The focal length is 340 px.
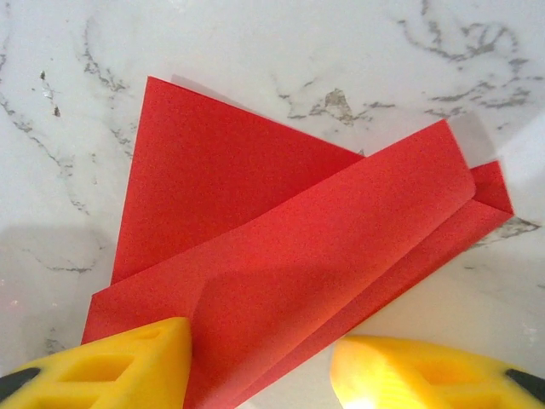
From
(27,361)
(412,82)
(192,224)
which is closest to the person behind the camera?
(412,82)

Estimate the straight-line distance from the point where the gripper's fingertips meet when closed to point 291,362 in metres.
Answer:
0.008

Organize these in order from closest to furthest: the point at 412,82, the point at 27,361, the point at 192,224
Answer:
the point at 412,82 < the point at 192,224 < the point at 27,361

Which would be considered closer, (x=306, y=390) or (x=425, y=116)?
(x=425, y=116)

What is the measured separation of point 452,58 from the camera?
0.210 ft

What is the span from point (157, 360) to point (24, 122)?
0.269 ft

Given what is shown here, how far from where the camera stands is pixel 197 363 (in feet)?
0.293

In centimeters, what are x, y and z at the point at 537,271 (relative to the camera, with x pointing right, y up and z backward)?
(5.5, -1.3, -6.9)

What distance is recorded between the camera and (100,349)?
0.071 m

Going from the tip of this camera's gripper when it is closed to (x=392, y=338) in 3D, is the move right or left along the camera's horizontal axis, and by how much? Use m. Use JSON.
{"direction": "right", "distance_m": 0.028}

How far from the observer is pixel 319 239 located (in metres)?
0.074

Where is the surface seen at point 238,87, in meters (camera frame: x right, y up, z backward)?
(-0.008, 0.028, -0.078)

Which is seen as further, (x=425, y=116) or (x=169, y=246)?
(x=169, y=246)

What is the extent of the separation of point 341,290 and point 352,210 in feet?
0.058

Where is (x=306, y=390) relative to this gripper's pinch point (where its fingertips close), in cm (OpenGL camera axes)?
(0.9, -1.6, -0.1)

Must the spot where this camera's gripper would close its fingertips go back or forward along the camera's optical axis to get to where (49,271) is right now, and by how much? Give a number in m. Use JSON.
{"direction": "forward", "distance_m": 0.019}

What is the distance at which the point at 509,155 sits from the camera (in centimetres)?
6.5

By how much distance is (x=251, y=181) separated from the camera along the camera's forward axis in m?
0.080

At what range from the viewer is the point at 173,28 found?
79 mm

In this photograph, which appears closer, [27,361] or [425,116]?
[425,116]

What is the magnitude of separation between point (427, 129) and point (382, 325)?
0.047 metres

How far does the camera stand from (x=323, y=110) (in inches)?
2.90

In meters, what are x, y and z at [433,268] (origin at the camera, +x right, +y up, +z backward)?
(0.036, -0.014, -0.074)

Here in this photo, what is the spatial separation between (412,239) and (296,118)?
1.41 inches

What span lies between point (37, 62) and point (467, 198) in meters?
0.114

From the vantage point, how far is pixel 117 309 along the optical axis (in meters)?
0.099
